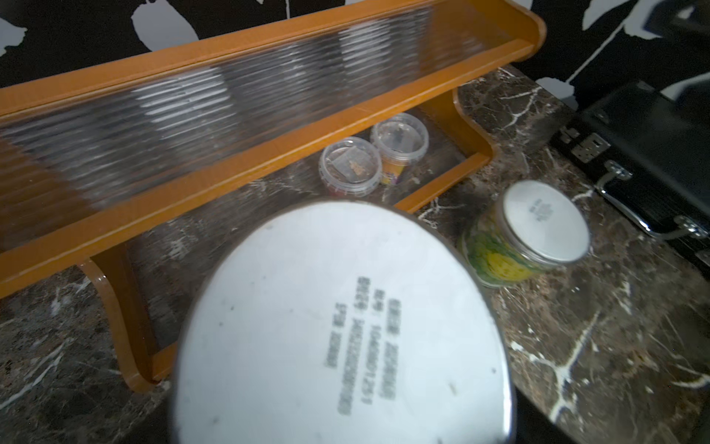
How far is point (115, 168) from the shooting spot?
157 millimetres

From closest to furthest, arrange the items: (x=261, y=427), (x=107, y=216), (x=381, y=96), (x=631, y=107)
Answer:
(x=261, y=427) → (x=107, y=216) → (x=381, y=96) → (x=631, y=107)

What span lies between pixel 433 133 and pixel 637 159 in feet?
0.923

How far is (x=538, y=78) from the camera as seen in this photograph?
0.587 m

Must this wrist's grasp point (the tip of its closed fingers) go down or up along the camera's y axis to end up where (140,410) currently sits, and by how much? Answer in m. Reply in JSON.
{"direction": "down", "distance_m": 0.114}

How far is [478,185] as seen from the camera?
0.381m

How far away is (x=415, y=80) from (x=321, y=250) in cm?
20.4

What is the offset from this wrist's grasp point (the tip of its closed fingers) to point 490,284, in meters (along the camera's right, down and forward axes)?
(0.170, 0.026, 0.202)

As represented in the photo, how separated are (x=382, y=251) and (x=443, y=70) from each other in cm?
22.5

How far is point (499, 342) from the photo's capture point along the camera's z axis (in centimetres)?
6.6

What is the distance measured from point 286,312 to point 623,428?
393mm

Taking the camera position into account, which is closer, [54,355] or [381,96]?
[381,96]

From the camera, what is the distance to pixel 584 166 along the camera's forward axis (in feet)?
1.333

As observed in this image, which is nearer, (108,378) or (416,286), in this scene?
(416,286)

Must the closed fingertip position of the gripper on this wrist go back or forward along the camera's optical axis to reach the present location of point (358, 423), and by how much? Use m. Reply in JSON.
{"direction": "back", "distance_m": 0.038}

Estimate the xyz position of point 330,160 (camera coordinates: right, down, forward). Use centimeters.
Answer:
(-2.0, -5.6, 27.0)

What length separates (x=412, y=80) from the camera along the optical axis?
0.229 m

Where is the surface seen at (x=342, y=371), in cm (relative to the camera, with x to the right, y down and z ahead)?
(-0.1, 3.6, 6.2)

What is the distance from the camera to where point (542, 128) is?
0.458 m

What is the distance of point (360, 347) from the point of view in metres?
0.065

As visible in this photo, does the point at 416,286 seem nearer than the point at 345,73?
Yes

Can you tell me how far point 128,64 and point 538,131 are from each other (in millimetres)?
580

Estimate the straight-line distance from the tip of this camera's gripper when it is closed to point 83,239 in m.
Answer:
0.147

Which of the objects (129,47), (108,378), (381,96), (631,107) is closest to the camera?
(381,96)

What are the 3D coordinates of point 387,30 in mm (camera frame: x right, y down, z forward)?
(42, -187, 268)

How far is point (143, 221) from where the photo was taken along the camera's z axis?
5.39 inches

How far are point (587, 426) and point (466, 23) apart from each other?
16.74 inches
